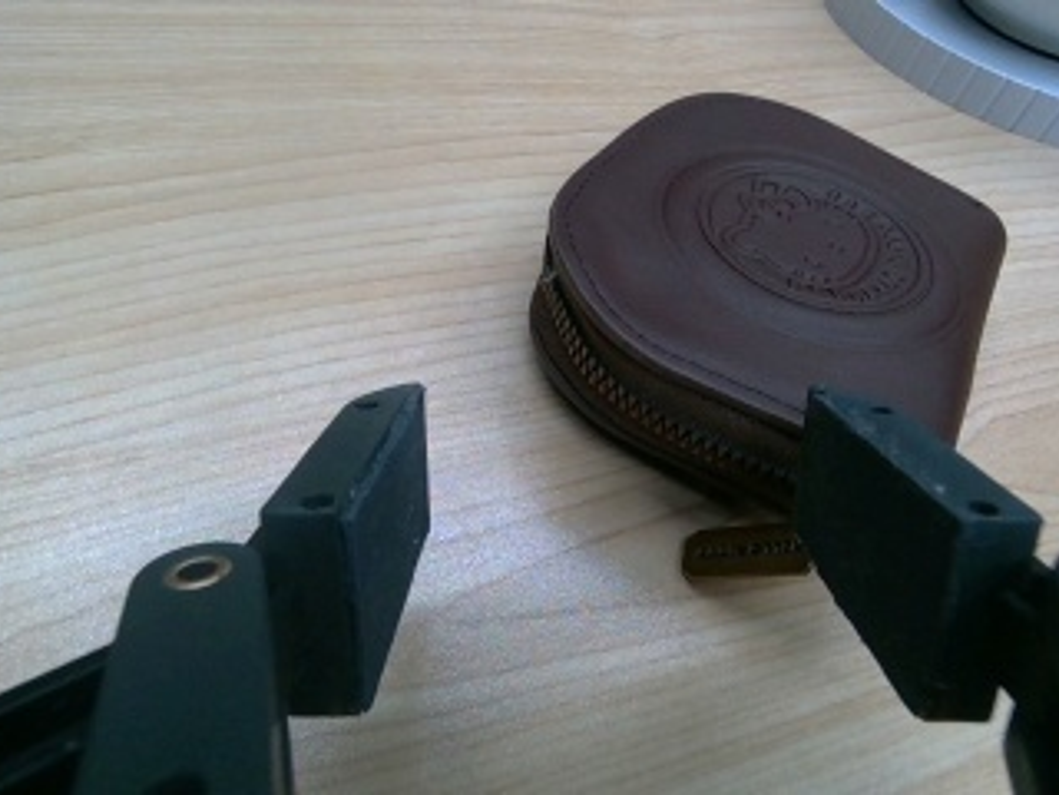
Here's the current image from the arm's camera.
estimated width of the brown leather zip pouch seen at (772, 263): 3.3 inches
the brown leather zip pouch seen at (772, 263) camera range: 5.4 inches
